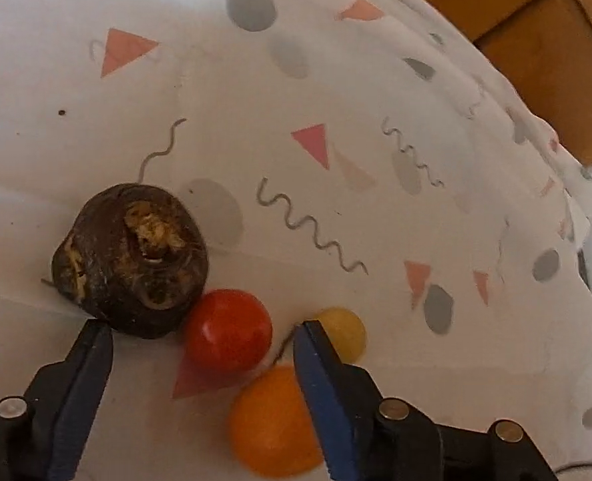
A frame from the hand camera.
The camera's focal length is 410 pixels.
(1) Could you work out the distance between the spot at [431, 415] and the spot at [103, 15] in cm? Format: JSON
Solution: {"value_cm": 26.7}
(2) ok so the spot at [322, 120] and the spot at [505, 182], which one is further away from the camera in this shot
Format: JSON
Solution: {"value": "spot at [505, 182]"}
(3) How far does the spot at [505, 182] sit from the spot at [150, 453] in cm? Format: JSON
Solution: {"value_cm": 36.3}
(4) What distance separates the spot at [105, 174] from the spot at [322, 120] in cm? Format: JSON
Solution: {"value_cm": 12.8}
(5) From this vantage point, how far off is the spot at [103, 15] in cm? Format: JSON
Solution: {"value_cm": 15.2}
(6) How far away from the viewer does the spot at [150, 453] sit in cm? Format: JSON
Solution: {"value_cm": 11.6}
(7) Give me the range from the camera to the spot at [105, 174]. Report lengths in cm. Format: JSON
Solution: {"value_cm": 13.5}
